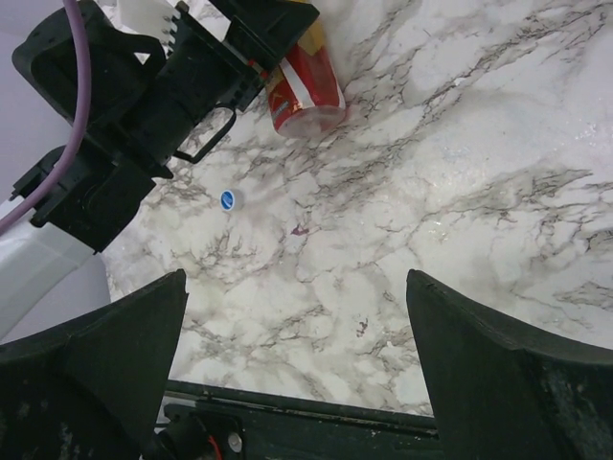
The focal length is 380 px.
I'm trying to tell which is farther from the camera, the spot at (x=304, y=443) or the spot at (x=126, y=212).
the spot at (x=304, y=443)
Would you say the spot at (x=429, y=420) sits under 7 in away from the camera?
no
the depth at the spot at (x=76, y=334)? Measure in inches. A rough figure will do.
3 in
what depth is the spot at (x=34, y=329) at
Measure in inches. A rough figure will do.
27 in
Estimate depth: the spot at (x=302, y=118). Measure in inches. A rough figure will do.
14 in
